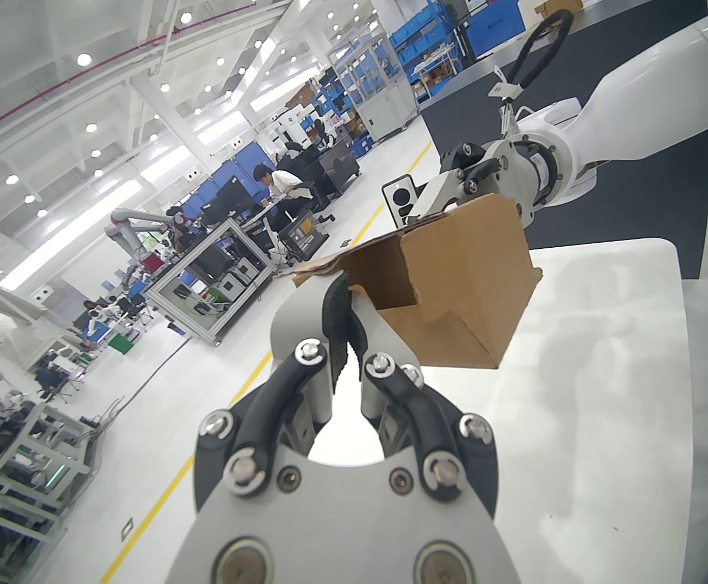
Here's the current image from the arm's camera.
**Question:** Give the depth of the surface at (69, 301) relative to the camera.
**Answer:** approximately 632.5cm

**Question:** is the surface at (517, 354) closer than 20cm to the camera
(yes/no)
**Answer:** no

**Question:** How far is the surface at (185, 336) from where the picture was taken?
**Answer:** approximately 381.5cm

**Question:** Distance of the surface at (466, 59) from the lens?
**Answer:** approximately 470.2cm

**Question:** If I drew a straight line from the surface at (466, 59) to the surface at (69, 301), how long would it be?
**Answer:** approximately 1056.7cm

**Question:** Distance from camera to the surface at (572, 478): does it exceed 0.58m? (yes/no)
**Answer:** no

